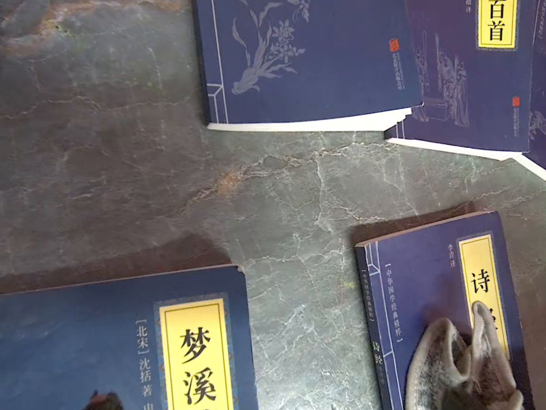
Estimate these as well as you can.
To tow the book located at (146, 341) toward the nearer side edge of the picture, do you pull it left?
Yes.
Does the right half of the photo contain more or less of the book than the left half?
Less.
Suppose the left side of the image were blacked out. Would the part of the grey fluffy cloth located at (448, 364) be hidden?
No.
